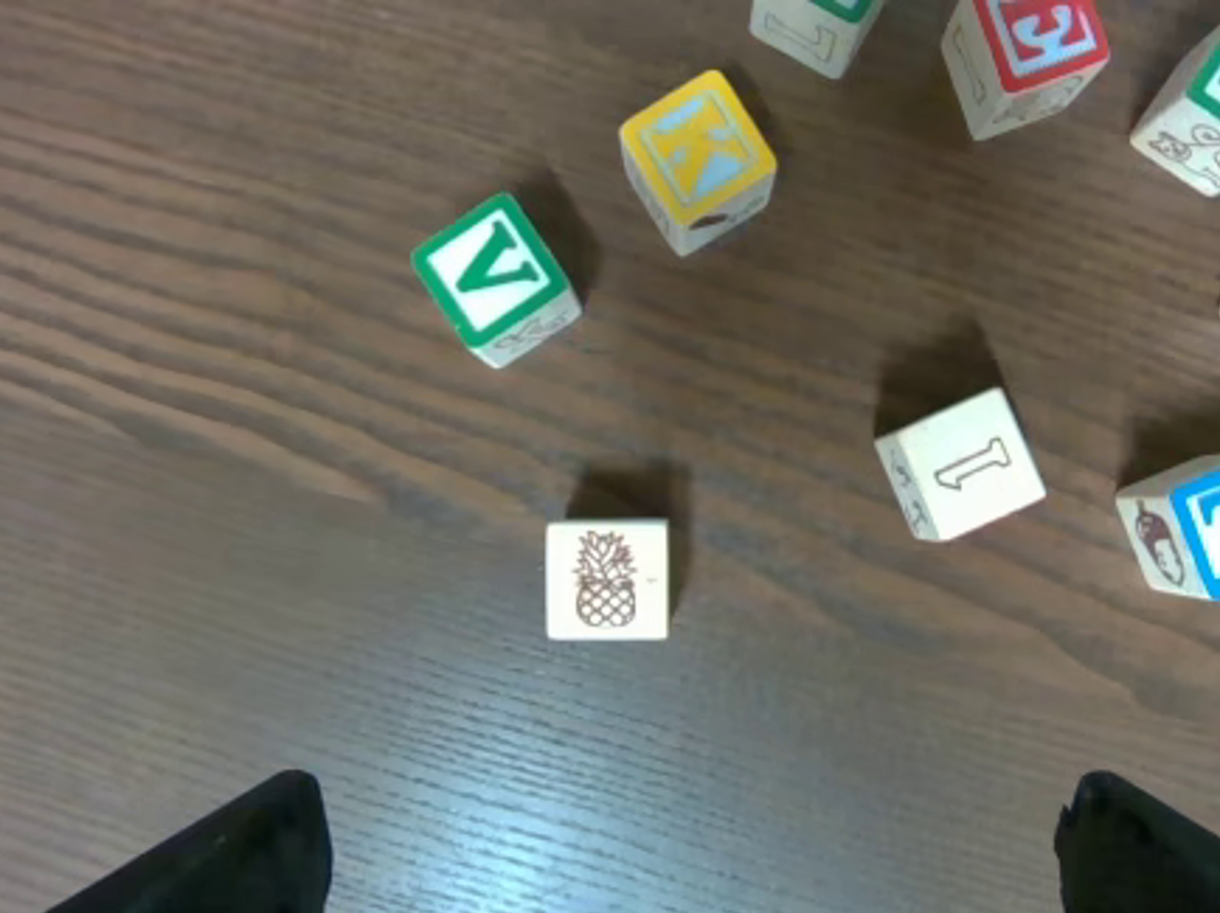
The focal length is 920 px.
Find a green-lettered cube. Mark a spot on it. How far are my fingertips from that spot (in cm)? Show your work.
Where the fingertips would meet: at (677, 830), depth ≈ 9.5 cm
Green-lettered cube: at (490, 271), depth ≈ 22.8 cm
Ahead = object depth - fingertip depth = 22.8 - 9.5 = 13.3 cm
Right of the fingertips ≈ -4.8 cm
Down from the fingertips ≈ -9.3 cm
Straight-line distance = √(ahead² + right² + down²) = √(13.3² + (-4.8)² + (-9.3)²) = 16.9 cm
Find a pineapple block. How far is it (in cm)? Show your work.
Pixel: (602, 552)
Edges: (546, 580), (667, 580)
Size in the image = 667 - 546 = 121 px
Physical size ≈ 3.0 cm
Depth = focal length · physical size / size in the image = 920 · 3.0 / 121 = 22.8 cm
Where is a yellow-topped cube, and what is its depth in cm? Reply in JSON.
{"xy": [701, 167], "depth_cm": 22.8}
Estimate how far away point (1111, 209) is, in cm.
26.0
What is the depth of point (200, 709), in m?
0.259
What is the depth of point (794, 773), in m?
0.259
